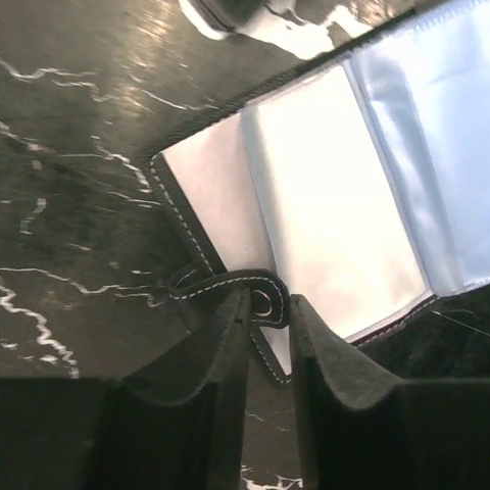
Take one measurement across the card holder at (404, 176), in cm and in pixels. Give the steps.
Actual size ~ 9.0 cm
Edge pixels: (334, 58), (445, 296)
Apparent size = sqrt((445 - 334)**2 + (296 - 58)**2) = 263 px
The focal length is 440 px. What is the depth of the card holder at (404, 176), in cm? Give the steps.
Distance from the camera = focal length * actual size / apparent size = 440 * 9.0 / 263 = 15.1 cm
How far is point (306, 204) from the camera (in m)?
0.14
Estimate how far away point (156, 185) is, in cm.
14.6
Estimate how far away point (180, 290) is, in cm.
15.8
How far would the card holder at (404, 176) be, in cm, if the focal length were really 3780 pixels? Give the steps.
Distance from the camera = focal length * actual size / apparent size = 3780 * 9.0 / 263 = 129.4 cm
